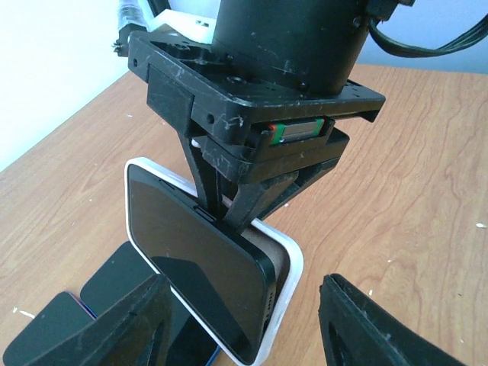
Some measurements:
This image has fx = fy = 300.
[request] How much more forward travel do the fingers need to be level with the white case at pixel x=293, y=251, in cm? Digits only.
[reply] 4.0
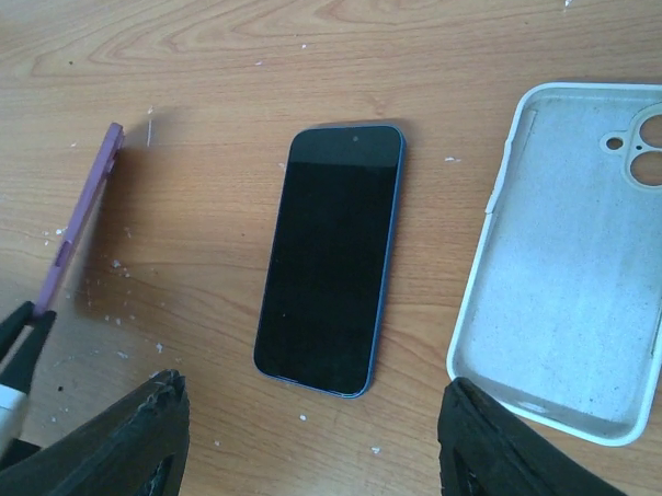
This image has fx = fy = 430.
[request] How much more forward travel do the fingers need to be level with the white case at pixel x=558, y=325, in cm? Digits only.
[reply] 8.0
